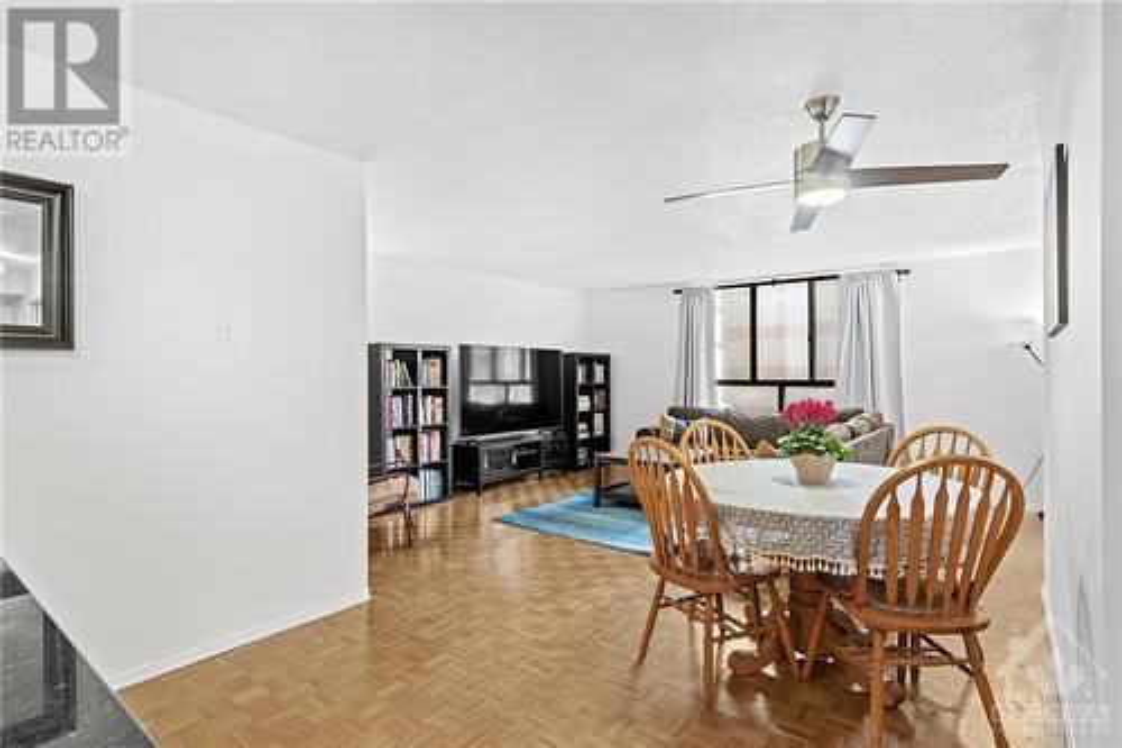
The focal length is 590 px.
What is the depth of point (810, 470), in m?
2.40
